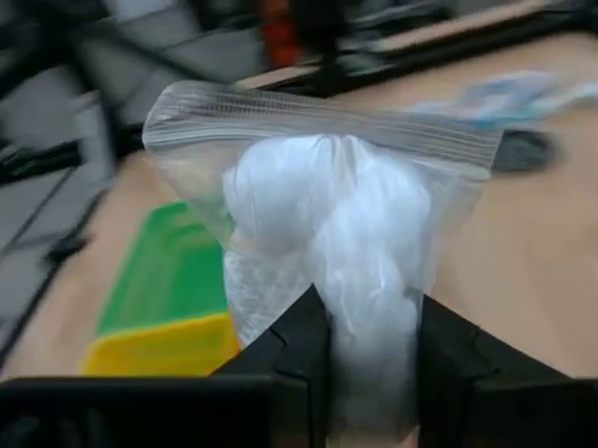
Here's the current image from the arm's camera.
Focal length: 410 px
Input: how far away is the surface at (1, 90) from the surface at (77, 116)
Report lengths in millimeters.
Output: 196 millimeters
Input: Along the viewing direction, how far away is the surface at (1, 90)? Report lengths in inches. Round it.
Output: I'd say 27 inches.
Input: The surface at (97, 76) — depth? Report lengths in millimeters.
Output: 597 millimeters.
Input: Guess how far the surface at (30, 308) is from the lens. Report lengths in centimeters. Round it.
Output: That's 44 centimeters.
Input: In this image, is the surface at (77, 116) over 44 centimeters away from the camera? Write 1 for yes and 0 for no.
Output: 1
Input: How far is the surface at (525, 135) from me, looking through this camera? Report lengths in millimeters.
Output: The depth is 388 millimeters.
